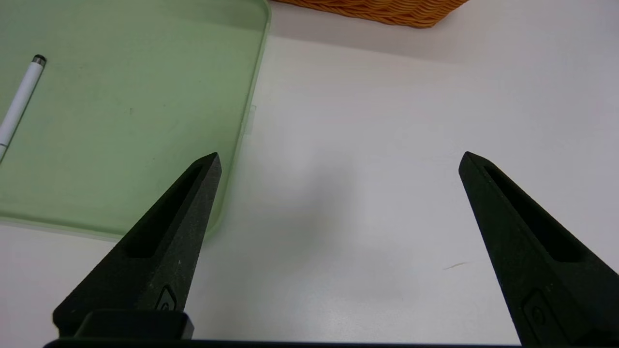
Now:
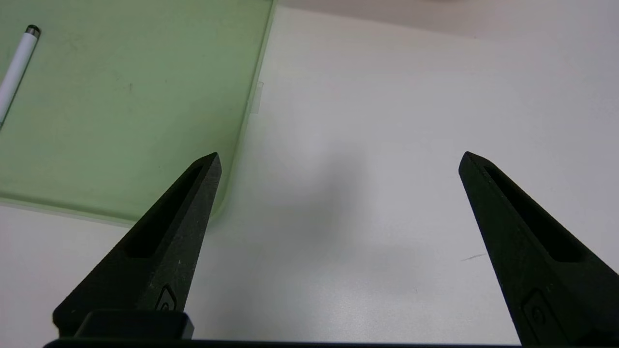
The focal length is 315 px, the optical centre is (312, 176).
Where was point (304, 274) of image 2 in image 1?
[295, 284]
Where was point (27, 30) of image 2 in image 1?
[33, 59]
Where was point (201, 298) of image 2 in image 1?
[197, 310]
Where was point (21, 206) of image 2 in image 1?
[24, 224]
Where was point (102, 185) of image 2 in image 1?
[102, 202]
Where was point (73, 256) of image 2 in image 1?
[74, 271]
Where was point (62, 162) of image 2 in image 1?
[64, 181]
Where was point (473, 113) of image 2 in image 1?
[451, 130]
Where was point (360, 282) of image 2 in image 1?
[349, 290]
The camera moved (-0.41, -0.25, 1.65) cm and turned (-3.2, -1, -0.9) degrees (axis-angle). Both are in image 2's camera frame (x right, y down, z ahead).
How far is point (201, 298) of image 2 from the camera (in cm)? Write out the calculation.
In image 1: (197, 310)
Lens distortion: small
Corrected for the turn = (197, 310) rotated by (3.2, 1, 0.9) degrees = (204, 287)
Parallax in y = 287 − 298 = -11 px
Pixels from centre = 287 − 176 = 111 px
Depth = (focal length × move down − pixels from centre × move ahead) / parallax = (315 × (-0.25) − 111 × 1.65) / (-11) = (-78.75 − 183.15) / (-11) = -261.9 / (-11) = 23.8 cm
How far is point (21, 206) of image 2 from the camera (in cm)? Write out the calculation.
In image 1: (24, 224)
Lens distortion: small
Corrected for the turn = (24, 224) rotated by (3.2, 1, 0.9) degrees = (35, 201)
Parallax in x = 35 − 21 = 14 px
Pixels from centre = 35 − 312 = -277 px
Depth = (focal length × move right − pixels from centre × move ahead) / parallax = (315 × (-0.41) − (-277) × 1.65) / 14 = (-129.15 − (-457.05)) / 14 = 327.9 / 14 = 23.4 cm
